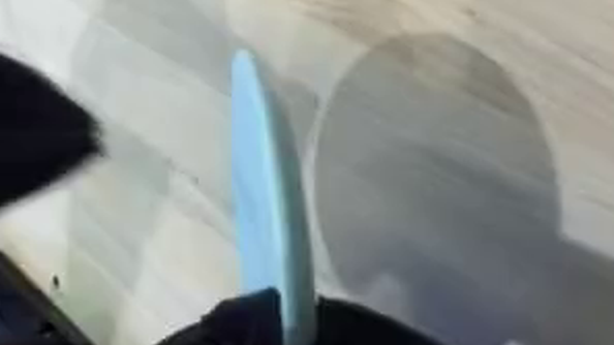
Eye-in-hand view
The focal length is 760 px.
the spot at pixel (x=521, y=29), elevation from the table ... 0.00 m.
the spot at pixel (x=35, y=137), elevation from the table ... 0.11 m.
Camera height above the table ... 0.21 m.
